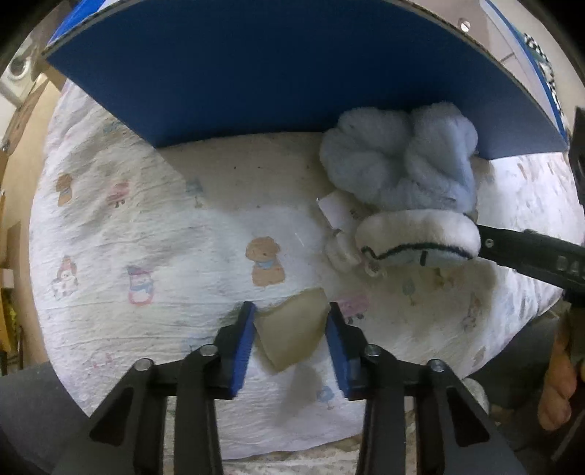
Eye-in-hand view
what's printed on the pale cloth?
it has small faded teddy bear figures scattered across it.
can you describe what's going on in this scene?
a dark two-fingered gripper is holding a small beige item over a pale printed cloth. a few soft-looking blue-grey and white items lie nearby, next to a big dark blue object. part of another dark gripper or arm and someone's hand show at the right edge.
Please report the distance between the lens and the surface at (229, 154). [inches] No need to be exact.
roughly 5in
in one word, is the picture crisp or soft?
soft
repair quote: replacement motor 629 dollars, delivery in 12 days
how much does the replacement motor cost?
the replacement motor costs 629 dollars.
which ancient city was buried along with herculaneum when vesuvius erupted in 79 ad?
pompeii
